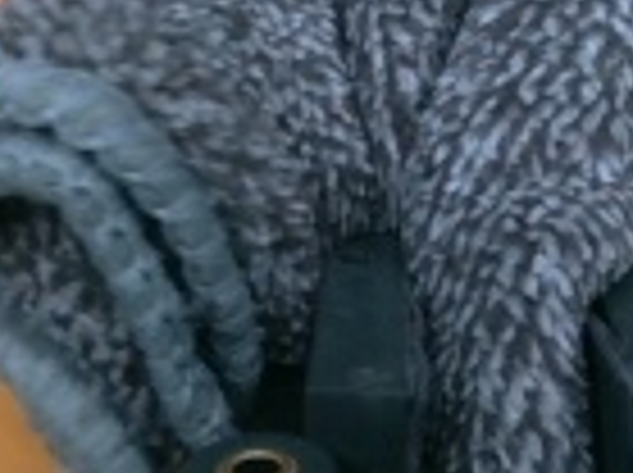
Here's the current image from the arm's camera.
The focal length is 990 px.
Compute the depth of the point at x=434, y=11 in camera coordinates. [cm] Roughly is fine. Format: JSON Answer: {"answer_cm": 10}
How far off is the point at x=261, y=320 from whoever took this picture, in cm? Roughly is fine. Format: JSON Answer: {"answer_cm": 9}
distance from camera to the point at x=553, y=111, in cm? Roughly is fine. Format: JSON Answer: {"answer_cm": 9}
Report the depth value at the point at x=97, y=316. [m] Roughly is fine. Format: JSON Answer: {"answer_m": 0.09}
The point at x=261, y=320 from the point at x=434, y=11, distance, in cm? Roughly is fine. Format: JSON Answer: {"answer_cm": 3}
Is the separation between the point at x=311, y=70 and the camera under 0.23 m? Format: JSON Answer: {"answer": true}
